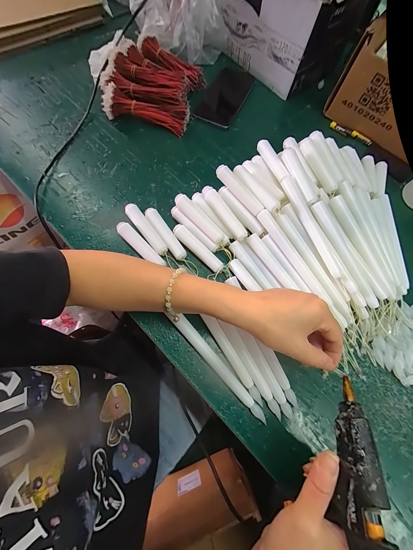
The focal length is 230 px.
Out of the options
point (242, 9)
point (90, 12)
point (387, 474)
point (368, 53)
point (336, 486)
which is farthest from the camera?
point (90, 12)

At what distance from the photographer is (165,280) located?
0.773 feet

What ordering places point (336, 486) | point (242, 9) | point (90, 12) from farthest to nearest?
point (90, 12)
point (242, 9)
point (336, 486)

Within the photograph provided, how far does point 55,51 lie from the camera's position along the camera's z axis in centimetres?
46.0

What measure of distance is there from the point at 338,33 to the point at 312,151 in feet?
0.814

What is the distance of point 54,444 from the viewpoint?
219mm

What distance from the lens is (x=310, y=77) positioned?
1.431 feet

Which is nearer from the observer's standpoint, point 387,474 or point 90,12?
point 387,474

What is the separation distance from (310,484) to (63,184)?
0.481m

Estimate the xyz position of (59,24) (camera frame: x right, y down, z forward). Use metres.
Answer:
(-0.283, -0.482, 0.440)

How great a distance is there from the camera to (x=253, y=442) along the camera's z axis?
257mm

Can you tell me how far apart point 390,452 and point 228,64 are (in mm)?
692

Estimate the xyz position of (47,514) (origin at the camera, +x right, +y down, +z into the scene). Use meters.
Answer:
(-0.133, 0.202, 0.192)

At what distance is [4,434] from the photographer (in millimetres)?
178

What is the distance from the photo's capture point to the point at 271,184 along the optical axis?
325 mm

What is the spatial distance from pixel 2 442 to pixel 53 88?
57.0cm

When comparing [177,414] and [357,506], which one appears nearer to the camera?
[357,506]

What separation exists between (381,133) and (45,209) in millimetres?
571

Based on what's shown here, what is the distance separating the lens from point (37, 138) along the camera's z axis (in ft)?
1.292

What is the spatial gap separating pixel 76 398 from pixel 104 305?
0.124m

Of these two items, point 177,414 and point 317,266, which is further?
point 177,414

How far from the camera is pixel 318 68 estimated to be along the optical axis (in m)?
0.433

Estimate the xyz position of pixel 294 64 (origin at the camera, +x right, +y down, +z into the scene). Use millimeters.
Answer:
(152, -362, 394)
